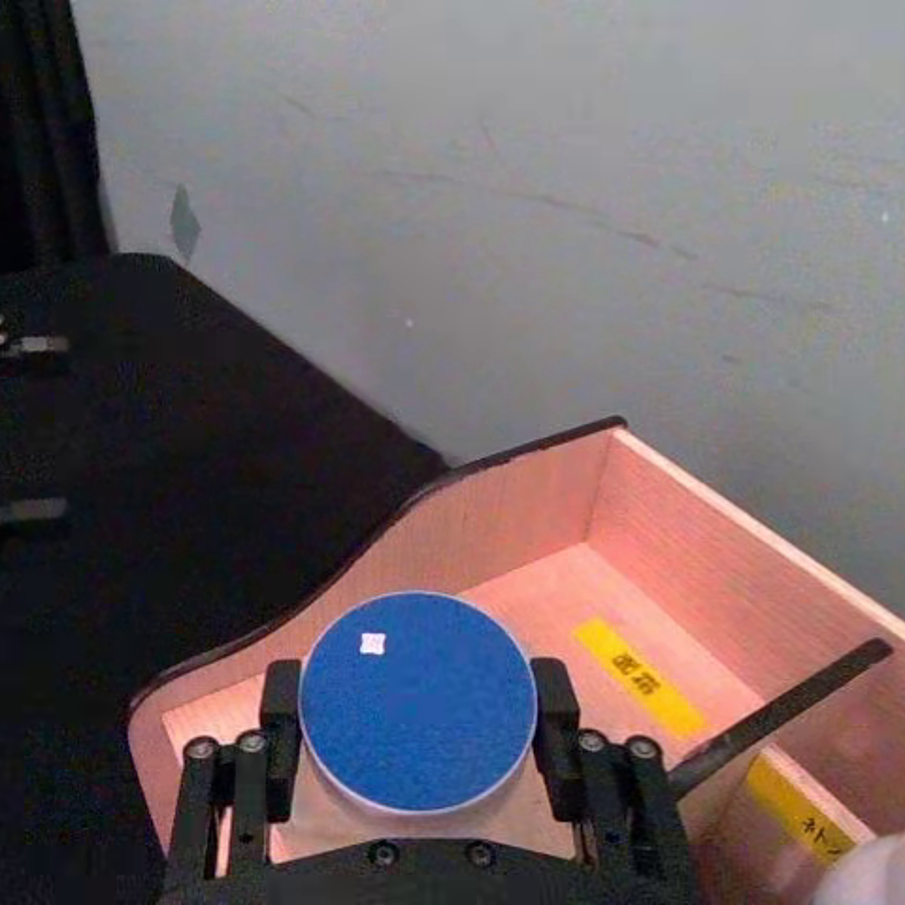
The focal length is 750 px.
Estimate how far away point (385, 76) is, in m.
0.41
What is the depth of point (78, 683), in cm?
33.7
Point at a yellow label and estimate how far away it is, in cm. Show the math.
Position in the image: (619, 658)
Opposite edges: (582, 624), (695, 732)
Size in pixels = √((695 - 582)² + (732 - 624)²) = 156 px
Physical size ≈ 5.0 cm
Depth = focal length × physical size / size in pixels = 750 × 5.0 / 156 = 24.0 cm
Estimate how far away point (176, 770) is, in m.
0.24
